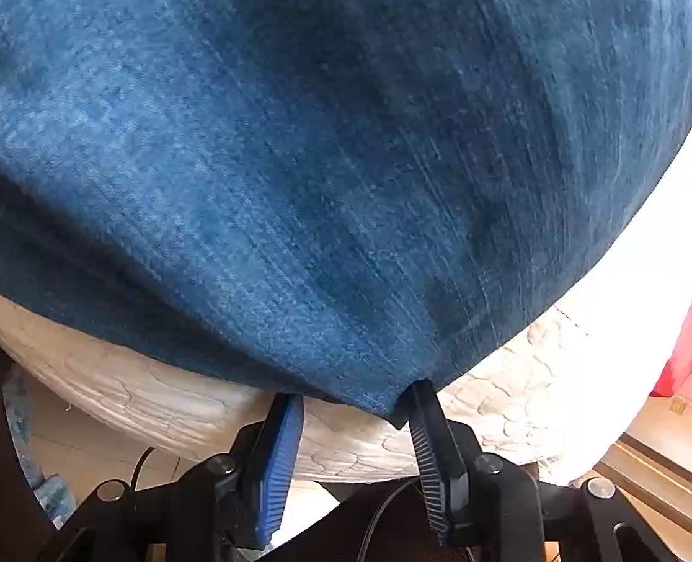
**Estimate the camera's range to the spot at <560, 197>.
(A) 48 millimetres
(B) 83 millimetres**
B

**Find the depth of the spot at <214, 197>.
(A) 31 millimetres
(B) 61 millimetres
(C) 120 millimetres**
B

**Depth to the spot at <261, 538>, please.
(A) 133 millimetres
(B) 63 millimetres**
B

**Check whether the distance from the camera to the spot at <434, 217> is below 160 millimetres.
(A) Yes
(B) No**
A

**Please tell me the depth of the spot at <601, 123> as seen from the camera.
(A) 39 millimetres
(B) 72 millimetres**
B

**Okay, the spot at <491, 414> versus the spot at <467, 36>: which one's closer to the camera?
(A) the spot at <491, 414>
(B) the spot at <467, 36>**
B

**Work out how far the spot at <560, 197> is from the spot at <467, 36>.
(A) 100 millimetres
(B) 48 millimetres
(C) 11 millimetres
(D) 23 millimetres**
B

